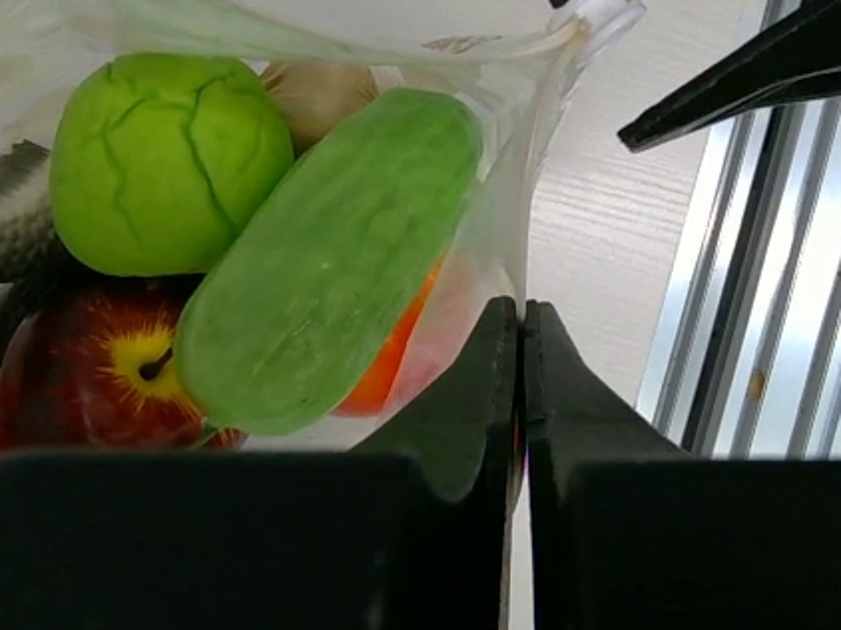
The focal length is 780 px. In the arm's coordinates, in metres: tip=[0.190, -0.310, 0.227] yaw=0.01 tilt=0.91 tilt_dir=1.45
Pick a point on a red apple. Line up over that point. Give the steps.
Red apple: at (88, 377)
Going straight down, the gripper lands at: (454, 277)
Gap right in the picture ≈ -0.110 m
Gap up in the picture ≈ -0.024 m
Picture right, in the arm's axes = (cos(yaw), sin(yaw)) = (cos(0.01), sin(0.01)) = (1.000, 0.010)
Picture up, in the arm's axes = (-sin(yaw), cos(yaw)) = (-0.010, 1.000)
Move = gap right × picture right + gap up × picture up = -0.110 × (1.000, 0.010) + (-0.024) × (-0.010, 1.000) = (-0.110, -0.025) m
Target = tip + move = (0.190, -0.310) + (-0.110, -0.025) = (0.080, -0.335) m
Distance to move = √((-0.110)² + (-0.025)²) = 0.113 m
Lined up before the move (within 0.02 m)? 0.113 ≥ 0.02, so no
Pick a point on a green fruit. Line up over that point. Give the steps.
Green fruit: at (172, 144)
Going straight down, the gripper lands at: (454, 277)
Gap right in the picture ≈ -0.084 m
Gap up in the picture ≈ 0.040 m
Picture right, in the arm's axes = (cos(yaw), sin(yaw)) = (cos(0.01), sin(0.01)) = (1.000, 0.010)
Picture up, in the arm's axes = (-sin(yaw), cos(yaw)) = (-0.010, 1.000)
Move = gap right × picture right + gap up × picture up = -0.084 × (1.000, 0.010) + 0.040 × (-0.010, 1.000) = (-0.084, 0.039) m
Target = tip + move = (0.190, -0.310) + (-0.084, 0.039) = (0.106, -0.271) m
Distance to move = √((-0.084)² + 0.039²) = 0.093 m
Lined up before the move (within 0.02 m)? 0.093 ≥ 0.02, so no
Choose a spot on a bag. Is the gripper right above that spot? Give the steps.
Bag: at (18, 4)
Going straight down, the gripper lands at: (454, 277)
Gap right in the picture ≈ -0.181 m
Gap up in the picture ≈ 0.110 m
Picture right, in the arm's axes = (cos(yaw), sin(yaw)) = (cos(0.01), sin(0.01)) = (1.000, 0.010)
Picture up, in the arm's axes = (-sin(yaw), cos(yaw)) = (-0.010, 1.000)
Move = gap right × picture right + gap up × picture up = -0.181 × (1.000, 0.010) + 0.110 × (-0.010, 1.000) = (-0.182, 0.108) m
Target = tip + move = (0.190, -0.310) + (-0.182, 0.108) = (0.008, -0.202) m
Distance to move = √((-0.182)² + 0.108²) = 0.212 m
Lined up (within 0.02 m)? 0.212 ≥ 0.02, so no
